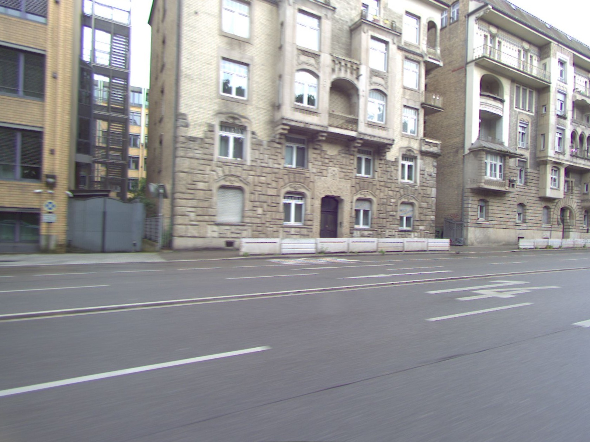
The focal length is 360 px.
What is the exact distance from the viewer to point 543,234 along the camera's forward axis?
35324 mm

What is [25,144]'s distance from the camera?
1967 centimetres

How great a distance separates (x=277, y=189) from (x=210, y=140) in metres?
4.60

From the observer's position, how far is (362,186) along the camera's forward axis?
2428 centimetres

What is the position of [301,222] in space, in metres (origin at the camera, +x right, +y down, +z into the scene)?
(0.41, 0.08, 22.40)

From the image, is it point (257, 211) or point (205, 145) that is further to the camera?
point (257, 211)

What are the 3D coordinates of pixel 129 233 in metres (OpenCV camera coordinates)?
(-10.98, 0.82, 24.30)

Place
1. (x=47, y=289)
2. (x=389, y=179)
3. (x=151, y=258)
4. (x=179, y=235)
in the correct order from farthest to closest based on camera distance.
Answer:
1. (x=389, y=179)
2. (x=179, y=235)
3. (x=151, y=258)
4. (x=47, y=289)

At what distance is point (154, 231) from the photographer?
1992cm

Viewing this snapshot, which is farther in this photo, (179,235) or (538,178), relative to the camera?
(538,178)

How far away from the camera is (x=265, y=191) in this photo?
21.0m

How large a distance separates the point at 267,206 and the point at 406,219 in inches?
451

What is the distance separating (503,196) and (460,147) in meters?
6.35

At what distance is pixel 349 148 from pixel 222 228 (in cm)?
975

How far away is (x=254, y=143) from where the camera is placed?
2059 centimetres

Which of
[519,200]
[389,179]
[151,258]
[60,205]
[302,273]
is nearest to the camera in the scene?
[302,273]

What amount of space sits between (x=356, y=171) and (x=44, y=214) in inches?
727

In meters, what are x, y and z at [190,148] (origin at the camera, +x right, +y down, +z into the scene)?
(-5.42, -3.62, 18.88)

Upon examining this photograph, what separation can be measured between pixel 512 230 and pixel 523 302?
30123 mm

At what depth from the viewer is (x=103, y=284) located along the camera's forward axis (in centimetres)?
857

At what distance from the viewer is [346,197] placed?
23.7 meters

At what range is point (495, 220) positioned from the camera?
31381 millimetres

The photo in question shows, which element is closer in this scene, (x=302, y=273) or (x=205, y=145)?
(x=302, y=273)
